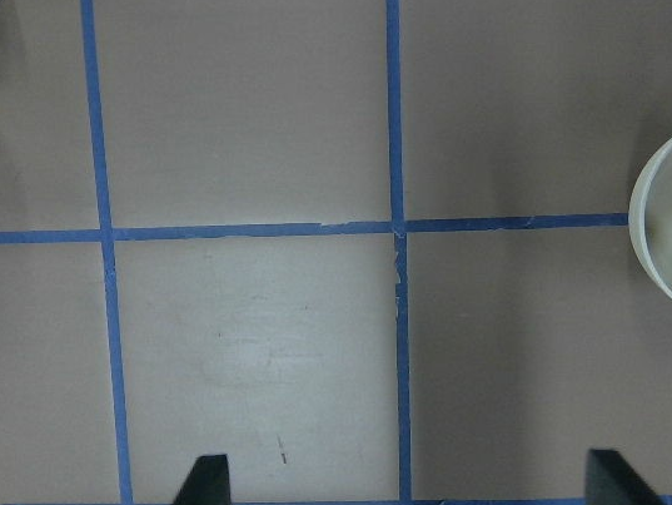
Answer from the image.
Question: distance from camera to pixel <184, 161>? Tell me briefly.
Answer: Looks like 47.6 centimetres.

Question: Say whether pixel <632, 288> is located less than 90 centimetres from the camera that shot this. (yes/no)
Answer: yes

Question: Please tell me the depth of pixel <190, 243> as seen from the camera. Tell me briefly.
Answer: I'd estimate 48.3 centimetres.

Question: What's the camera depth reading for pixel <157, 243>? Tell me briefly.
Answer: Maybe 48.5 centimetres.

